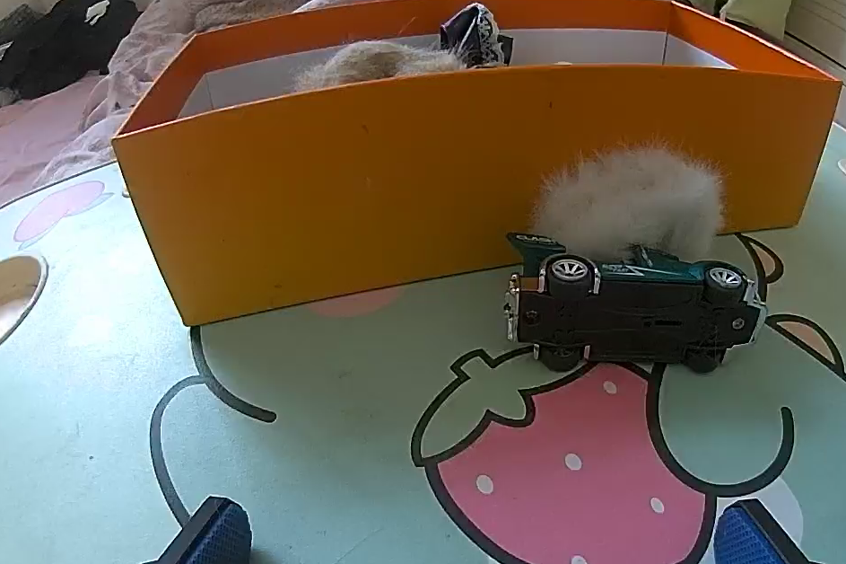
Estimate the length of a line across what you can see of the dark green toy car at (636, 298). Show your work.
Physical size ≈ 3.2 cm
Edges: (634, 363), (638, 248)
Size in the image = sqrt((638 - 634)^2 + (363 - 248)^2) = 115 px
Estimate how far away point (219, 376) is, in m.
0.149
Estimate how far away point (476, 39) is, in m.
0.200
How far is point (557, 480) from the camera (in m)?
0.130
